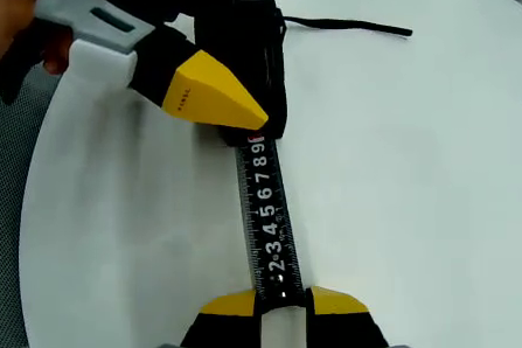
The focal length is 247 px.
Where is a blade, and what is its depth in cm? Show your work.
Pixel: (269, 223)
Endpoints: (245, 227), (289, 218)
Apparent size = √((289 - 245)² + (227 - 218)²) = 45 px
True size ≈ 2.2 cm
Depth = focal length · true size / apparent size = 247 · 2.2 / 45 = 12.1 cm
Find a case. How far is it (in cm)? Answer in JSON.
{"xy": [249, 48], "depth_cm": 10.6}
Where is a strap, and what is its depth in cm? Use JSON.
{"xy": [347, 24], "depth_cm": 20.4}
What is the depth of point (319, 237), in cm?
13.5
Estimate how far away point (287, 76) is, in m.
0.181
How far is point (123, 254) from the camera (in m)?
0.132
